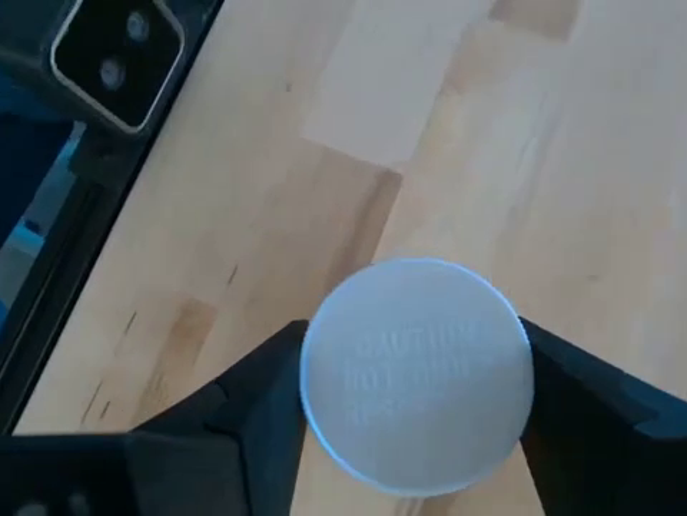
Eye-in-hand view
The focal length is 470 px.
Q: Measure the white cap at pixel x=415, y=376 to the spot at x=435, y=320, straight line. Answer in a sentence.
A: As the crow flies, the white cap at pixel x=415, y=376 to the spot at x=435, y=320 is 1.1 cm.
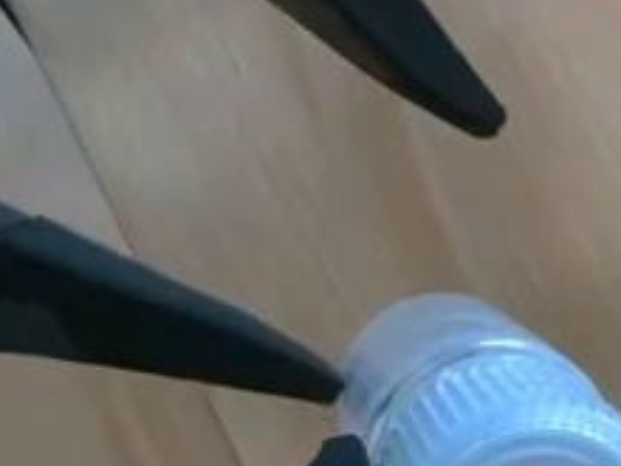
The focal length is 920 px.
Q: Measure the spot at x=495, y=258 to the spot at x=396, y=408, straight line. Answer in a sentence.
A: As the crow flies, the spot at x=495, y=258 to the spot at x=396, y=408 is 25.3 cm.
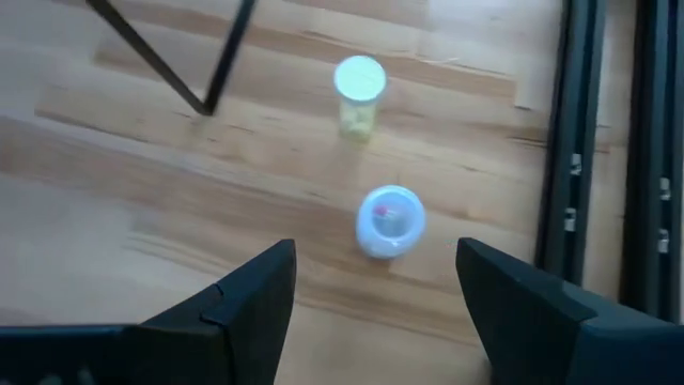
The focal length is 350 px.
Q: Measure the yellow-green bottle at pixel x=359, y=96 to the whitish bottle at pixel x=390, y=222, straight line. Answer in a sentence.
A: As the crow flies, the yellow-green bottle at pixel x=359, y=96 to the whitish bottle at pixel x=390, y=222 is 6.7 cm.
